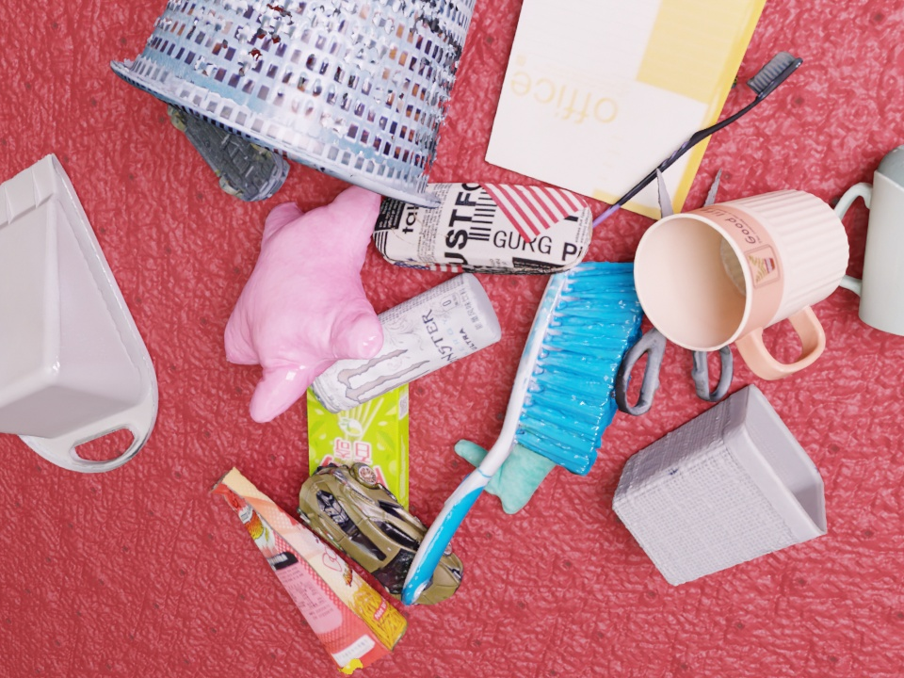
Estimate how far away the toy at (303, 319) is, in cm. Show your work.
Edge pixels: (280, 203), (279, 415)
Actual size ≈ 15.9 cm
Size in the image = √((280 - 279)² + (415 - 203)²) = 212 px
Focal length ≈ 860 px
Depth = focal length · actual size / size in the image = 860 · 15.9 / 212 = 64.5 cm
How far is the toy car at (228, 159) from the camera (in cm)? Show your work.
Edge pixels: (167, 112), (289, 168)
Actual size ≈ 10.8 cm
Size in the image = √((289 - 167)² + (168 - 112)²) = 134 px
Depth = focal length · actual size / size in the image = 860 · 10.8 / 134 = 69.3 cm
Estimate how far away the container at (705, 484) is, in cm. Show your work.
Edge pixels: (640, 547), (803, 449)
Actual size ≈ 13.4 cm
Size in the image = √((803 - 640)² + (547 - 449)²) = 190 px
Depth = focal length · actual size / size in the image = 860 · 13.4 / 190 = 60.7 cm
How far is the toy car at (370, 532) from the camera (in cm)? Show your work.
Edge pixels: (315, 470), (444, 600)
Actual size ≈ 15.3 cm
Size in the image = √((444 - 315)² + (600 - 470)²) = 183 px
Depth = focal length · actual size / size in the image = 860 · 15.3 / 183 = 71.9 cm
